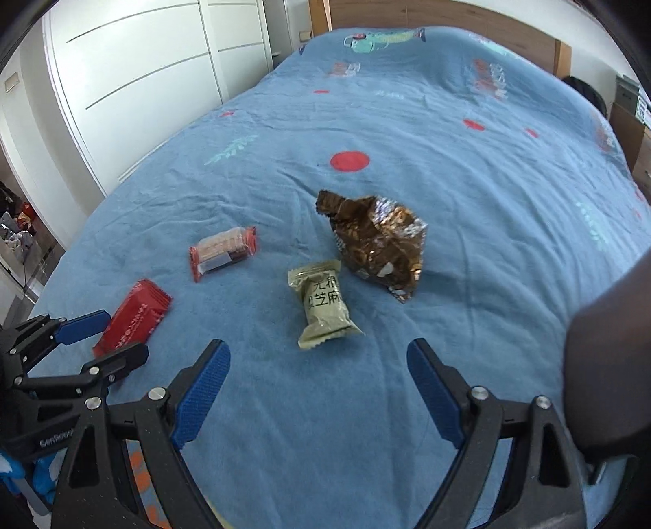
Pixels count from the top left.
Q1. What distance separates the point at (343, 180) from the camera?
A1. I'd say 0.232 meters.

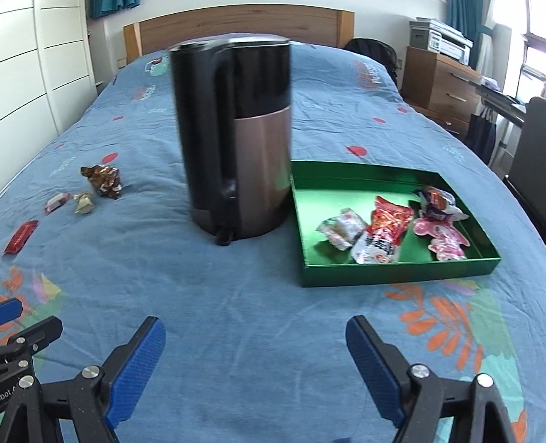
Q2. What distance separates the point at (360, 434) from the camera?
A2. I'd say 0.143 meters.

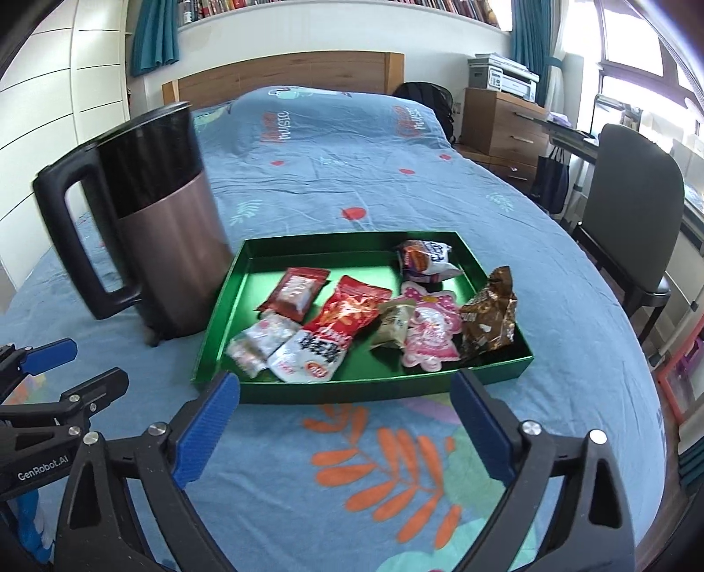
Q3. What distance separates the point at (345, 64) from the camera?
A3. I'd say 1.178 meters.

